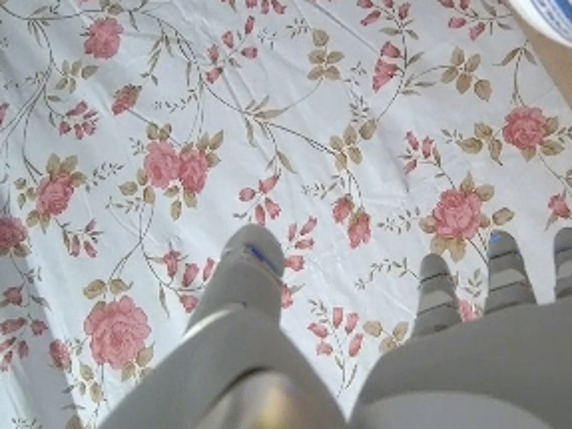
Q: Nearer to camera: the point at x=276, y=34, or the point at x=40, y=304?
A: The point at x=276, y=34
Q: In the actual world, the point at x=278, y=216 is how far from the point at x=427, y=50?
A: 26.3cm
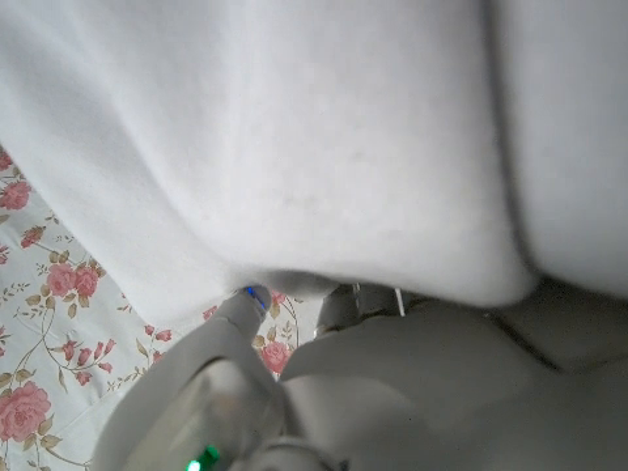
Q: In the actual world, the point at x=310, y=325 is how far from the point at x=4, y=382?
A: 52.3cm
